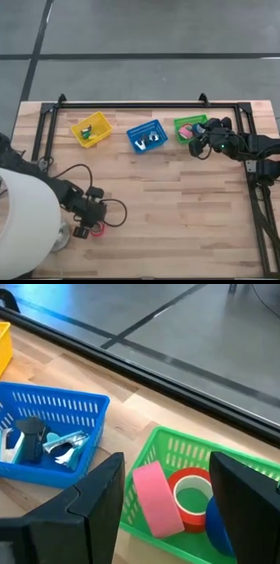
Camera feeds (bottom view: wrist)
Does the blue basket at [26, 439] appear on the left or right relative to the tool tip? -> I'd say left.
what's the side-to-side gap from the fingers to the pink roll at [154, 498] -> Close to 0.6 cm left.
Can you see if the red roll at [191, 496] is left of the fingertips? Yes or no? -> no
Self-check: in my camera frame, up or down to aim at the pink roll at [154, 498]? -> Down, in its own frame.
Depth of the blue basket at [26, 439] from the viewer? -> 29.6 cm.
